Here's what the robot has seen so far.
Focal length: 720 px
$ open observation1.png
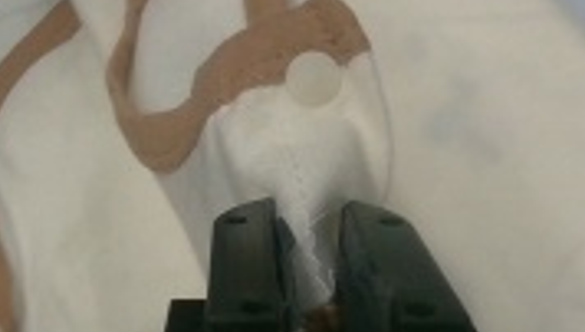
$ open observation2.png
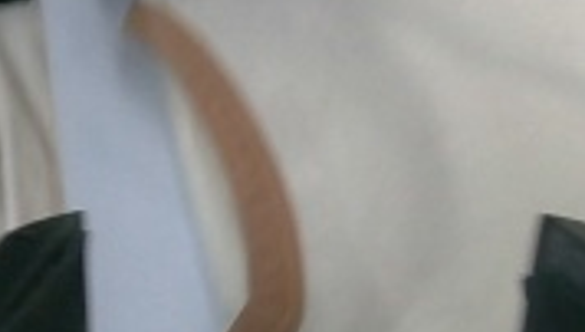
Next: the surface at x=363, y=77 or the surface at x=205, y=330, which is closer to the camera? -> surface at x=205, y=330
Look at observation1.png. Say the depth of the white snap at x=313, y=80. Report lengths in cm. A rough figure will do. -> 12
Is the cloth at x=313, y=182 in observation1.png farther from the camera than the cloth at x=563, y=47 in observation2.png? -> No.
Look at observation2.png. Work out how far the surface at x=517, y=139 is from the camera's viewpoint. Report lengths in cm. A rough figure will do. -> 18
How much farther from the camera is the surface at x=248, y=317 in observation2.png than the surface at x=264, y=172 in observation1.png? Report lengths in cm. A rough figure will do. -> 5
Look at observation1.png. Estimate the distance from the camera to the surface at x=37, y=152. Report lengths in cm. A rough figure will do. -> 20
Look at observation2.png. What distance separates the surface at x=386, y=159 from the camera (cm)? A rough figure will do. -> 18
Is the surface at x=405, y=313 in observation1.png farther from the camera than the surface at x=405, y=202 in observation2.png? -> No.
